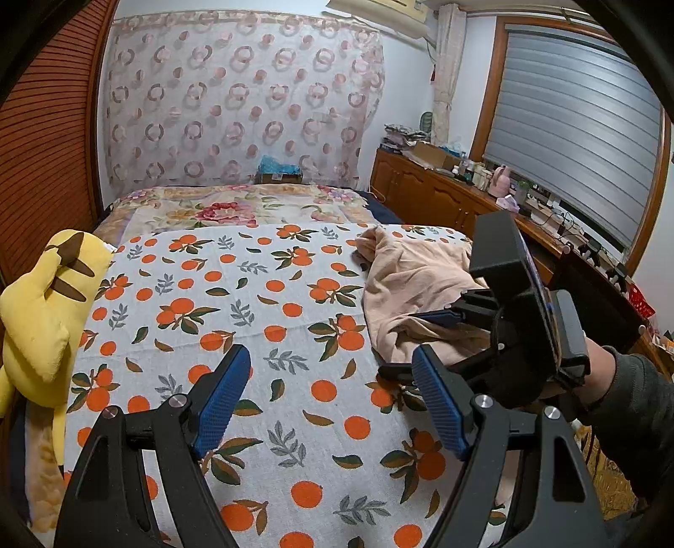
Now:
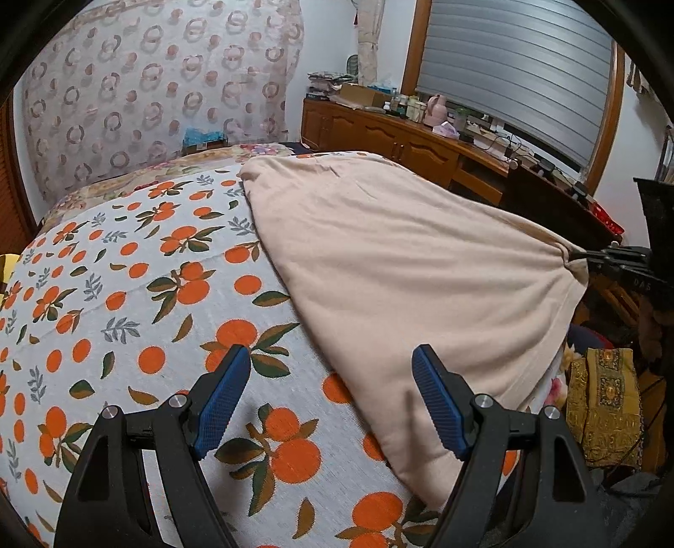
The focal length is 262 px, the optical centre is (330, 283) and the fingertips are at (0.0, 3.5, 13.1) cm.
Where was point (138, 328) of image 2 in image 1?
[306, 362]
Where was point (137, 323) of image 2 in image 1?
[304, 358]
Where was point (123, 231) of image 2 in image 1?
[262, 265]
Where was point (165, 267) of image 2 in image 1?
[319, 313]
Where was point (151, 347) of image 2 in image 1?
[322, 380]
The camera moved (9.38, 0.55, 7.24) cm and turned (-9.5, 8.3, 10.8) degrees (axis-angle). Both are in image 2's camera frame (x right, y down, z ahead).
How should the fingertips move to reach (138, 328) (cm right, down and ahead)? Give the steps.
Same point in image 1: (306, 362)
Lens distortion: too large to triangulate
Estimated depth ≈ 14.7 cm
Right of the camera ≈ -13.7 cm
Down from the camera ≈ 3.2 cm
From the fingertips = (right, down, depth) − fingertips = (-13.7, 3.2, 14.7) − (0.0, 3.5, 13.1) = (-13.7, -0.3, 1.6) cm
Between the fingers? no
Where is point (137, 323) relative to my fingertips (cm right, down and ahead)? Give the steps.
Same point in image 1: (304, 358)
Lens distortion: too large to triangulate
Estimated depth ≈ 14.9 cm
Right of the camera ≈ -14.0 cm
Down from the camera ≈ 2.9 cm
From the fingertips = (right, down, depth) − fingertips = (-14.0, 2.9, 14.9) − (0.0, 3.5, 13.1) = (-14.0, -0.6, 1.8) cm
Between the fingers? no
